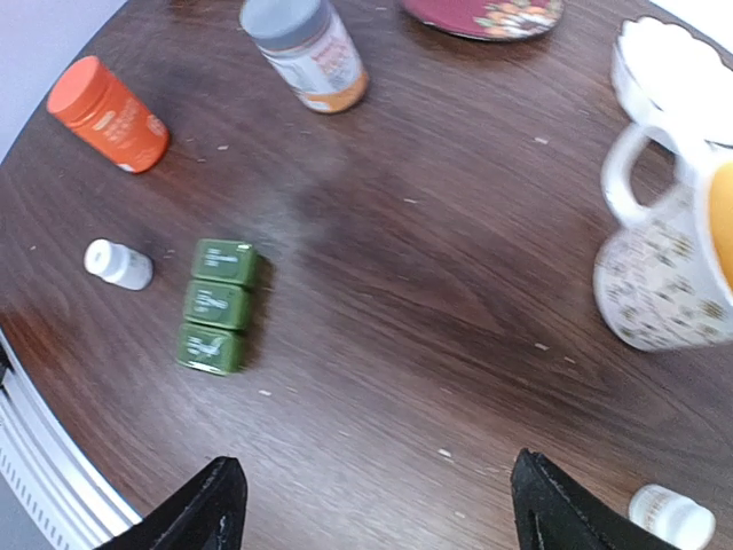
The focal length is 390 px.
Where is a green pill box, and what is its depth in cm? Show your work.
Pixel: (222, 260)
Endpoints: (222, 282), (230, 241)
Size in the image = sqrt((230 - 222)**2 + (282 - 241)**2) = 42 px
Physical size ~ 2.7 cm
Distance = focal length * physical size / size in the image = 390 * 2.7 / 42 = 25.1 cm
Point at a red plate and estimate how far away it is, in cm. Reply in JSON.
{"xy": [485, 20], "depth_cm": 29.0}
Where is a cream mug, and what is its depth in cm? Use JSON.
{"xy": [660, 283], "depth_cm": 15.4}
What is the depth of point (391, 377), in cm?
23.6
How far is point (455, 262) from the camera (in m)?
0.249
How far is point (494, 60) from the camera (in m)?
0.286
